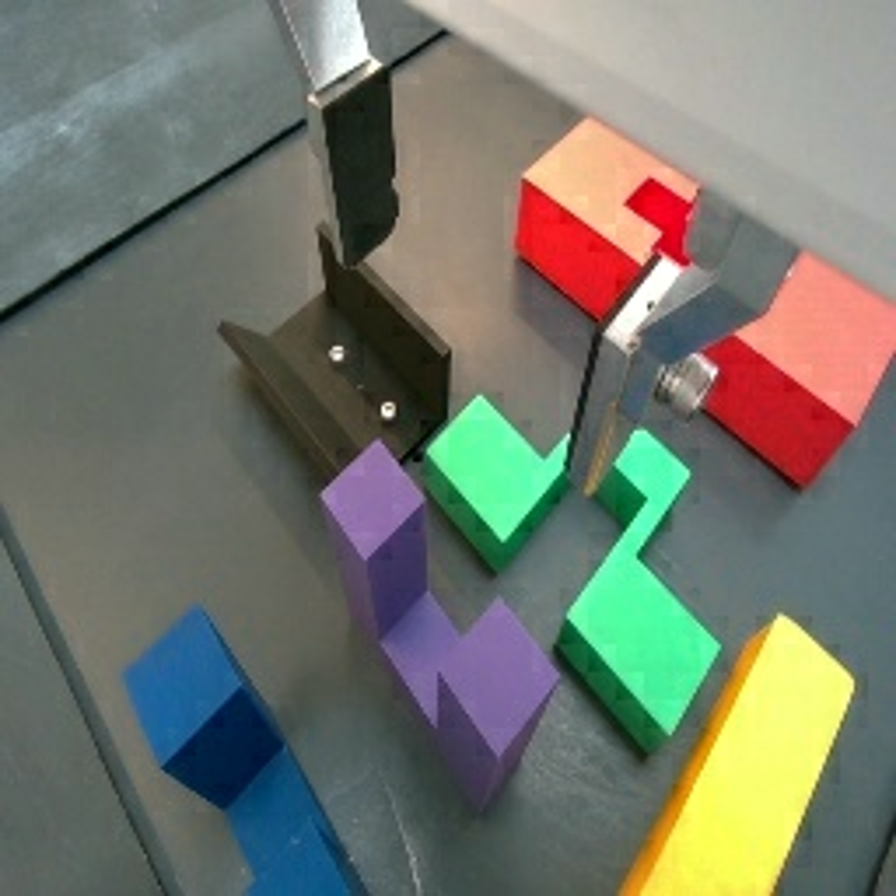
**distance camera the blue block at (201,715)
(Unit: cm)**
Somewhere near 17.8 cm.

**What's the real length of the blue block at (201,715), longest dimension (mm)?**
Best guess, 66 mm.

